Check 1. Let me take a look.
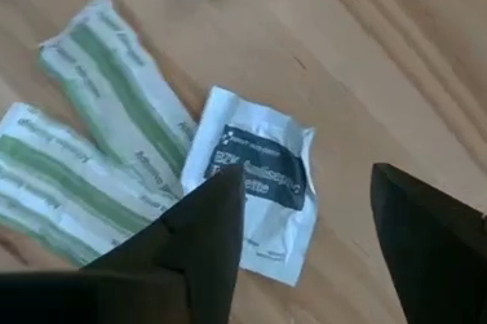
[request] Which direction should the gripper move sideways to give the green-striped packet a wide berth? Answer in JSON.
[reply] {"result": "right"}
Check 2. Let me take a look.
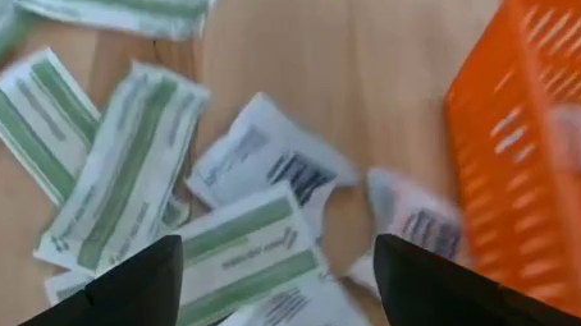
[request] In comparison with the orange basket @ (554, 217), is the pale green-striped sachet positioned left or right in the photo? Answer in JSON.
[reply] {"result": "left"}
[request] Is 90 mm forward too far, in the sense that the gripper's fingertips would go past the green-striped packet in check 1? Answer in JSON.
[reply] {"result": true}
